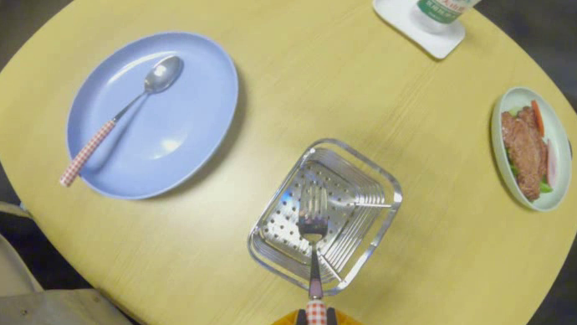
Q: Which one is deeper in the image, point (220, 30) or point (277, 313)?
A: point (220, 30)
Q: Find the depth of the round blue plate at (153, 115). I need it in cm.
A: 28.2
Q: Could you estimate how far point (490, 116) is from the camera? I need it in cm.
A: 30.4
